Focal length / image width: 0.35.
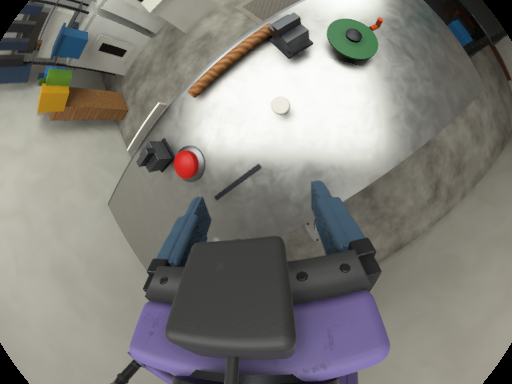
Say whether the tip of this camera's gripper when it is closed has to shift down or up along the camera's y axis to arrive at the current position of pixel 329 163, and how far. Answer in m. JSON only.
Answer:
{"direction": "up", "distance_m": 0.083}

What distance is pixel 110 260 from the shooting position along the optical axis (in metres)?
1.098

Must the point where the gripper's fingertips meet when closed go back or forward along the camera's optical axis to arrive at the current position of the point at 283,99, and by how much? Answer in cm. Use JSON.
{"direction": "forward", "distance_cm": 23.8}

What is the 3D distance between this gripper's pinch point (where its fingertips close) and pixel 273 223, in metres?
0.372

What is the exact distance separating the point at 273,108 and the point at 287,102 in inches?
1.50

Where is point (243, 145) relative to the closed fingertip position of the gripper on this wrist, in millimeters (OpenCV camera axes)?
(-37, -139, 330)

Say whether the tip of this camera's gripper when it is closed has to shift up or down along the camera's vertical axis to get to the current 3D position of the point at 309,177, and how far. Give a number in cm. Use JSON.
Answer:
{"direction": "up", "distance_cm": 4.7}

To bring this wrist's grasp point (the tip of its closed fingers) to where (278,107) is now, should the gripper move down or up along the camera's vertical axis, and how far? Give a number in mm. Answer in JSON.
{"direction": "up", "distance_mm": 217}

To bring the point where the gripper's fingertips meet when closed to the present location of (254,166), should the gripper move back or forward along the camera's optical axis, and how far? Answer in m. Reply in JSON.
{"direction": "forward", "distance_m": 0.336}

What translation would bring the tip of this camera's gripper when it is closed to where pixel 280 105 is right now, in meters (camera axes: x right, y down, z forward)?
(0.058, -0.222, 0.244)

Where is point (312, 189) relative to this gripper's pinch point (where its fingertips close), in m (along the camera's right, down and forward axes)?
(0.045, -0.011, -0.014)

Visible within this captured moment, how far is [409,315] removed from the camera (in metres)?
0.637

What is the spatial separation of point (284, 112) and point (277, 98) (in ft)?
0.134

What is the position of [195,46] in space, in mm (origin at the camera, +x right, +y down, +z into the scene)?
(-604, -1454, 1301)

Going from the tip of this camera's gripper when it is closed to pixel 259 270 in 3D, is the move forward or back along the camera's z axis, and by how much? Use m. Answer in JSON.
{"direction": "back", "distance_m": 0.114}

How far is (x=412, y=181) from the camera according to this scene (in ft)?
3.495

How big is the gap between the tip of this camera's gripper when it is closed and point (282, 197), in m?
0.341

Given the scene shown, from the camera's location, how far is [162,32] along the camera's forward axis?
1.343 meters

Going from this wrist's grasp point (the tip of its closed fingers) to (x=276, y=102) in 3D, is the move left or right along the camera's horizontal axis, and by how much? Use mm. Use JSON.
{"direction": "right", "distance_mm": 49}

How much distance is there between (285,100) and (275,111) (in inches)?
1.49
